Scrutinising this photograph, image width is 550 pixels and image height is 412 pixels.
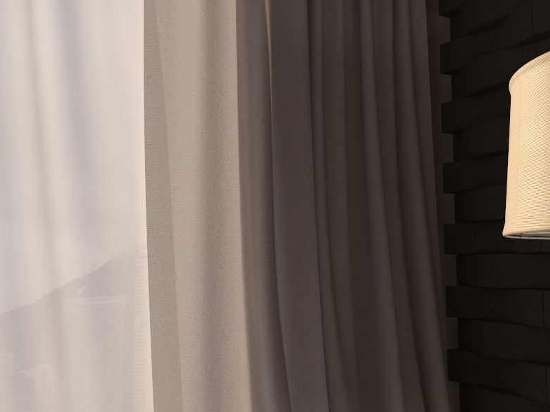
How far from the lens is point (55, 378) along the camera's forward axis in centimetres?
142

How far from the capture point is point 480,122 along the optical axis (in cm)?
181

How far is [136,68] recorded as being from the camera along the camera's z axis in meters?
1.60

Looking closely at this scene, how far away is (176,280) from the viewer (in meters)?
1.58

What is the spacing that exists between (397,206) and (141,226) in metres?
0.80

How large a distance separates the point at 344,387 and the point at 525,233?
0.87 m

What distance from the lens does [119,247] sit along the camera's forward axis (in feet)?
4.99

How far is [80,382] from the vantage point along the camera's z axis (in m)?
1.49

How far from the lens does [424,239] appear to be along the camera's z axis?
6.31 feet

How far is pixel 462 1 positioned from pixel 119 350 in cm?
146

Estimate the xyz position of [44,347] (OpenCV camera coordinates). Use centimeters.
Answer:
(-50, 31, 140)

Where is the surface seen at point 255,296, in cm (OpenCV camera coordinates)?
(-5, 23, 160)

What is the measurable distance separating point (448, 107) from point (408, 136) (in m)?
0.16

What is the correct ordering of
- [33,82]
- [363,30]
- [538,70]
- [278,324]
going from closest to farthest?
1. [538,70]
2. [33,82]
3. [278,324]
4. [363,30]

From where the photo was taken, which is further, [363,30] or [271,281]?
[363,30]

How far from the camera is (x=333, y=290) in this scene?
5.72 feet

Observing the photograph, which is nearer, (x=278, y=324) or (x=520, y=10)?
(x=278, y=324)

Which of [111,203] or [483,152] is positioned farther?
[483,152]

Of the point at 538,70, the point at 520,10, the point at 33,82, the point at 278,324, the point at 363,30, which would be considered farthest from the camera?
the point at 363,30

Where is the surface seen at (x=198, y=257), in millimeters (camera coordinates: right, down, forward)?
(-194, 131, 1609)

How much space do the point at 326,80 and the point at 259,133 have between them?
378 mm

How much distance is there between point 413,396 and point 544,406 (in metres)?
0.38

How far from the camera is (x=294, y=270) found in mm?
1705
